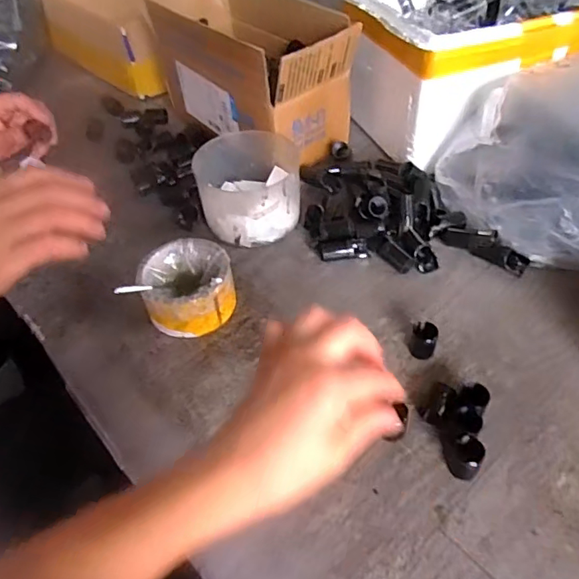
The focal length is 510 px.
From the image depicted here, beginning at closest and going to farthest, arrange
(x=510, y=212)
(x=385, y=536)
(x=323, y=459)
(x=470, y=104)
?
(x=323, y=459), (x=385, y=536), (x=510, y=212), (x=470, y=104)

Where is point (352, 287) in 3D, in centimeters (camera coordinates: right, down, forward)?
(6.4, -0.2, 51.5)

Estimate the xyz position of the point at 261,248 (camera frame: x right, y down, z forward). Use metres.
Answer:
(-0.030, -0.046, 0.563)

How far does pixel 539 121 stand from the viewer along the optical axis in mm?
472

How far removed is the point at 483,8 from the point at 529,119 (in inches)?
9.05

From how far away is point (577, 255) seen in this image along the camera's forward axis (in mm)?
478

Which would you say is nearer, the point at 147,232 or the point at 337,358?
the point at 337,358

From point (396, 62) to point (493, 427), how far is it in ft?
1.35

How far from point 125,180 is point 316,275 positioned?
0.30 meters

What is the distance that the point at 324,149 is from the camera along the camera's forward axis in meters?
0.65

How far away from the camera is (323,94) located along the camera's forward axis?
60.0 centimetres

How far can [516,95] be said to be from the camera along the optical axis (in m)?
0.49

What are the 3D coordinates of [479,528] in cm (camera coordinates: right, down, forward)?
(13.4, 16.9, 35.1)

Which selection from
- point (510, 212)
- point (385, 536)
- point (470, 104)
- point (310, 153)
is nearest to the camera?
point (385, 536)

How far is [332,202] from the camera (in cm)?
60.8

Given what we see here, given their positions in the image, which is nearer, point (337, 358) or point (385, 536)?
point (337, 358)

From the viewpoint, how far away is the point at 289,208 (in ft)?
1.79

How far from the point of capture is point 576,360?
0.43 metres

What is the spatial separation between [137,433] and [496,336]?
1.072ft

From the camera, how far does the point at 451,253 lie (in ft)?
1.77

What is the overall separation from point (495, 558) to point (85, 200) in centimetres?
39.7

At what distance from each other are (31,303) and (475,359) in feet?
1.45

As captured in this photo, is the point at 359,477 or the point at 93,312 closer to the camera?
the point at 359,477
